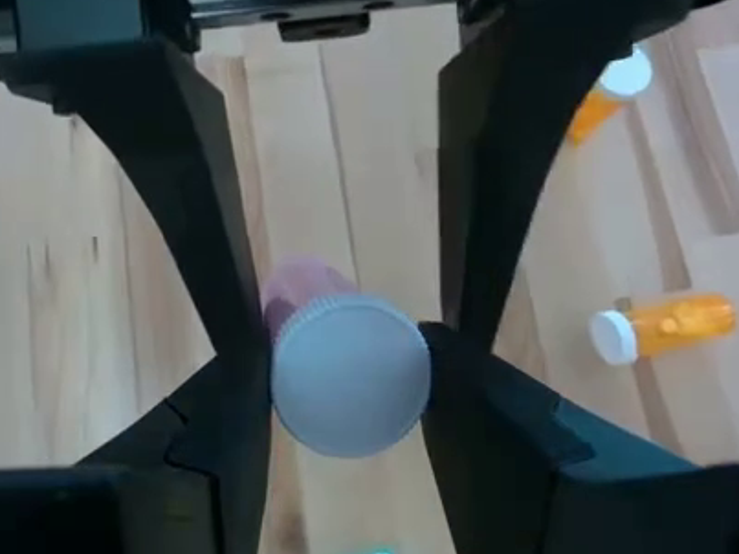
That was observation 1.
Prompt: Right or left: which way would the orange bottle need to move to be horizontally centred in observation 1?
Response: Left.

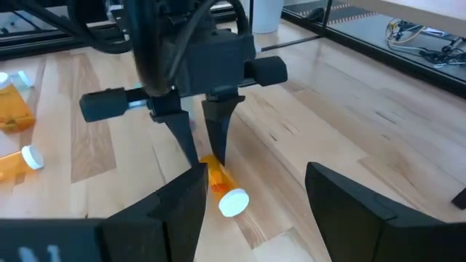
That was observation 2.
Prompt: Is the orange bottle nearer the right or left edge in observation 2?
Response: Left.

